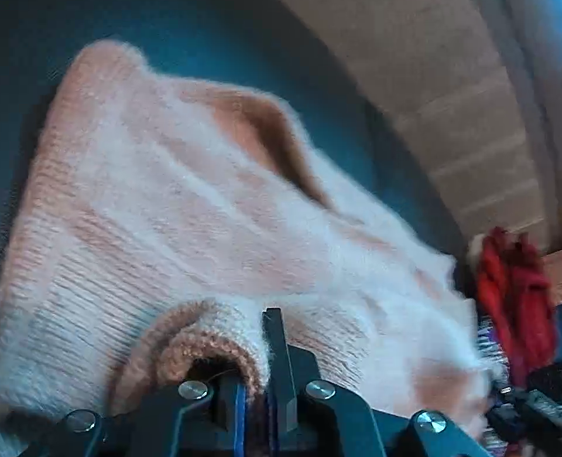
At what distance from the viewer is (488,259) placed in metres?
0.672

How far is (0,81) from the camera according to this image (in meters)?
0.114

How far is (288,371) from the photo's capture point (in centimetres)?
9.2

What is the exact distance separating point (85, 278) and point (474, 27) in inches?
26.66

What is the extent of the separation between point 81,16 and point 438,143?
0.736 meters

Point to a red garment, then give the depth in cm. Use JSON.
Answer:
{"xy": [511, 288], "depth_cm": 61.7}

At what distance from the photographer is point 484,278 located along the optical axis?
65.4 centimetres

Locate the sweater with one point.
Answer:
(169,212)

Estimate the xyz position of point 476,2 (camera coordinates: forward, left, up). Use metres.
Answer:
(0.461, -0.341, 0.379)

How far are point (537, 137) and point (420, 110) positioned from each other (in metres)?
0.318

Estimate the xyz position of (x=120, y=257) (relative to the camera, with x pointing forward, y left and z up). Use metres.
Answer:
(0.133, 0.063, -0.012)

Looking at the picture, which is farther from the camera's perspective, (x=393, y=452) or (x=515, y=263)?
(x=515, y=263)

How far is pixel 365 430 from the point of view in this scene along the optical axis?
67mm

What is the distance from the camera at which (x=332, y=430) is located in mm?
69

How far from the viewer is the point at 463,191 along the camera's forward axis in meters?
0.842

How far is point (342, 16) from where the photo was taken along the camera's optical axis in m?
0.529

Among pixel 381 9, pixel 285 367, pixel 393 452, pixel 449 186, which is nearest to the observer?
pixel 393 452

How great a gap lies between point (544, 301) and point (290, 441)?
77.7cm
